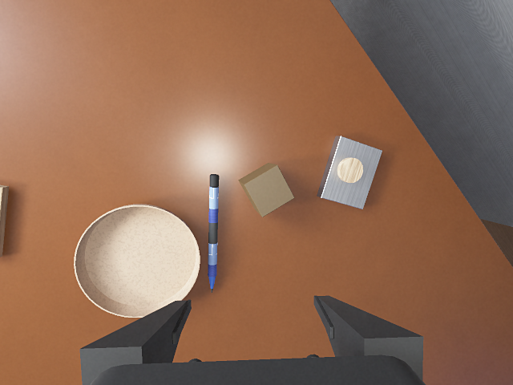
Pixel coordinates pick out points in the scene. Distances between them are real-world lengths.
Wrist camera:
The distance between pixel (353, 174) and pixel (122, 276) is 25.4 cm.
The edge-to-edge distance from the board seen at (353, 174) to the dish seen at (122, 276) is 13.5 cm.
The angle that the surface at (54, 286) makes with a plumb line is 90 deg.
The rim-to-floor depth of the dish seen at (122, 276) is 1.5 cm.
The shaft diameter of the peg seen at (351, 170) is 2.6 cm.
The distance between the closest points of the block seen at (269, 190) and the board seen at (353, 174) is 3.8 cm.
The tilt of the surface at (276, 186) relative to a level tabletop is 0 deg.
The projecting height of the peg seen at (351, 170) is 0.6 cm.
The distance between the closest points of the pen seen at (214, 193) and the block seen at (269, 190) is 2.0 cm.
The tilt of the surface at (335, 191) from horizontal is 0 deg.
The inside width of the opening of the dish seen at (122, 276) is 10.7 cm.
